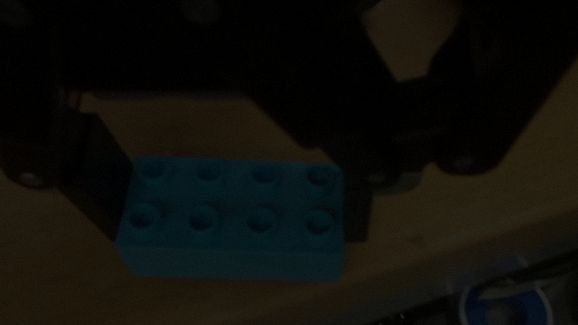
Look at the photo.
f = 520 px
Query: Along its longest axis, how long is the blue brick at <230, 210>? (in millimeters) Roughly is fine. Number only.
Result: 64
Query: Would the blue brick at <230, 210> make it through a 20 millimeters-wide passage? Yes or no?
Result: No
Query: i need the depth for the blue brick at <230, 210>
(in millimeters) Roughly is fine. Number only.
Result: 153
